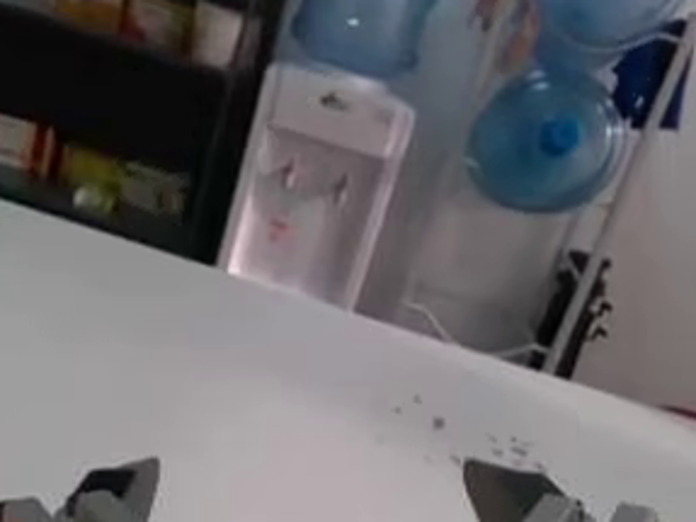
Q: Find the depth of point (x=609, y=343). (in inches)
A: 80.8 in
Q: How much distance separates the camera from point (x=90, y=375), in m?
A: 0.451 m
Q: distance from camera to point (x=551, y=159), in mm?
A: 1464 mm
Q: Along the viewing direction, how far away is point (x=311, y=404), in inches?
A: 19.7 in
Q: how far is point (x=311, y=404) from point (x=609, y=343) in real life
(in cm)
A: 169.6 cm
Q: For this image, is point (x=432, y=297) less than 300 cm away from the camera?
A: Yes
